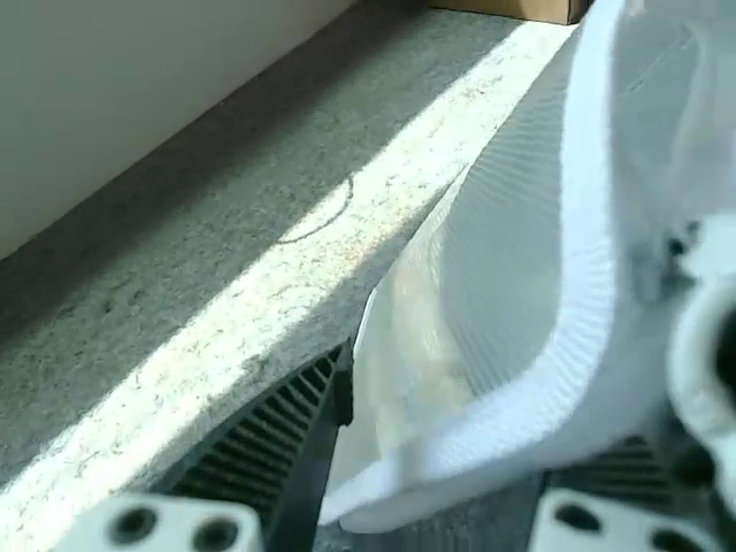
The camera's distance to the surface at (286, 406) comes out to 4.3 inches.
The segment joining the surface at (473, 61) and the surface at (506, 504) has a length of 15.1 inches.
Of the surface at (505, 94) and the surface at (506, 504), the camera is farther from the surface at (505, 94).
